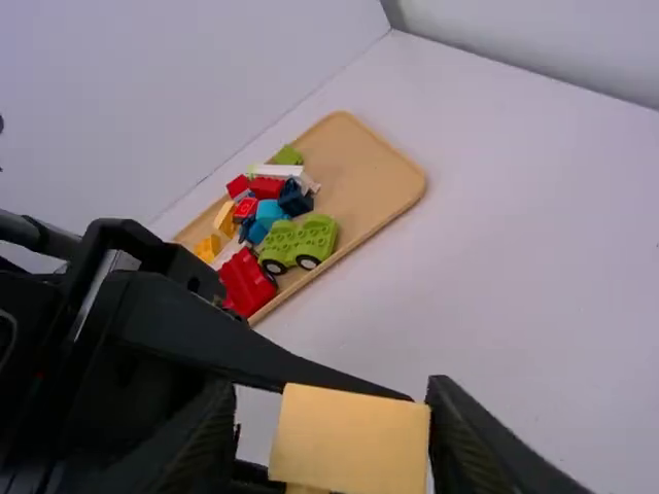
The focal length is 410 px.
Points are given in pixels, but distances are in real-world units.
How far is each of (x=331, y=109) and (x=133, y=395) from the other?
0.612 metres

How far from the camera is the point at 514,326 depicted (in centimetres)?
30.6

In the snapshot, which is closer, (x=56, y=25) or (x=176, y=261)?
(x=176, y=261)

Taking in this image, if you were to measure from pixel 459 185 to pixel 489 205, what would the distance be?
45mm

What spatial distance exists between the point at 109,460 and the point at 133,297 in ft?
0.131

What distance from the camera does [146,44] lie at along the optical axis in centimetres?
59.5

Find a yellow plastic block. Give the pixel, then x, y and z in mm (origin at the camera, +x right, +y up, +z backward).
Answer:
[351,443], at (4, -40, -83)

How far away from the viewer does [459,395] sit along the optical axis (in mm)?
79

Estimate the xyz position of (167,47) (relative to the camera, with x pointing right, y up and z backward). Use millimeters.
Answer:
(-248, 310, -607)

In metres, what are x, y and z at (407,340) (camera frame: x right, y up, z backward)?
(0.065, -0.075, -0.344)

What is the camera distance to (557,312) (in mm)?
296

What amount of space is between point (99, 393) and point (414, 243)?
337 mm

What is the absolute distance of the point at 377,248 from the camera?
0.424 meters

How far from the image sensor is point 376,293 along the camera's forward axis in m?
0.389

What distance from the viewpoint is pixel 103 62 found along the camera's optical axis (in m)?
0.587

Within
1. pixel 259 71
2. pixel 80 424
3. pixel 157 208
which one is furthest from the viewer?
pixel 157 208

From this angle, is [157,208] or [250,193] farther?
[157,208]

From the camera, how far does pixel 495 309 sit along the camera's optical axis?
321 millimetres
